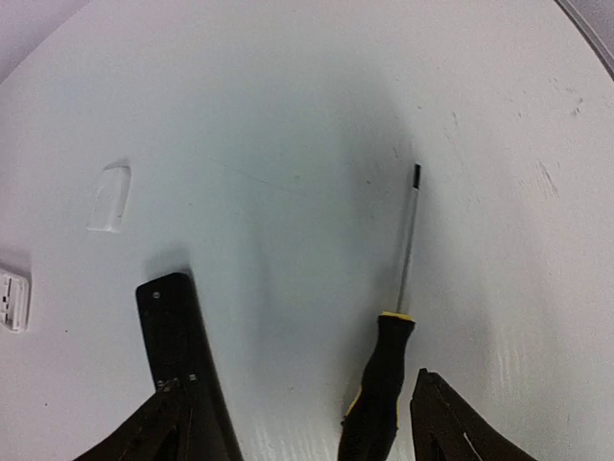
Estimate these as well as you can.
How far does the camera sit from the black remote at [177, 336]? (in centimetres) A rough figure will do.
17 centimetres
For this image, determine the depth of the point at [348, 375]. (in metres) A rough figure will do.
0.15 metres
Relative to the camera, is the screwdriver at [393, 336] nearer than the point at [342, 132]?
yep
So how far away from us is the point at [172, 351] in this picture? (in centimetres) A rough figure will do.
17 centimetres
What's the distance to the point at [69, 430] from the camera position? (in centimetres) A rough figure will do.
19 centimetres
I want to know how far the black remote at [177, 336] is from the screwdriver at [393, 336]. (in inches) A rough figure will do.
4 inches
